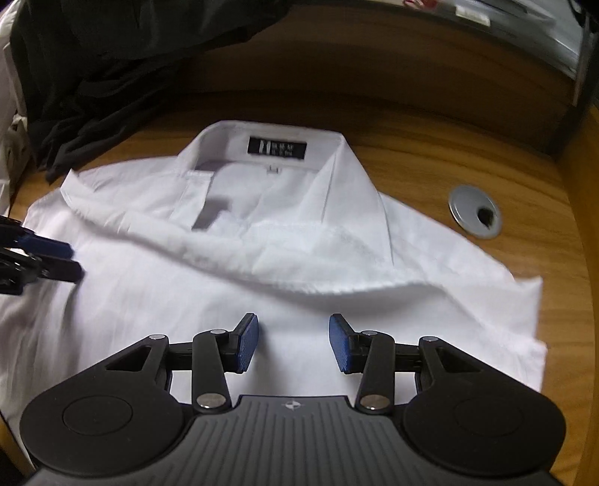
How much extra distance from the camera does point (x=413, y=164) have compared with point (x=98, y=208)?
roughly 5 cm

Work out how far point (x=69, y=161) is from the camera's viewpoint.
roughly 30 cm

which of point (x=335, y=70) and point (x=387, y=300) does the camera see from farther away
point (x=335, y=70)

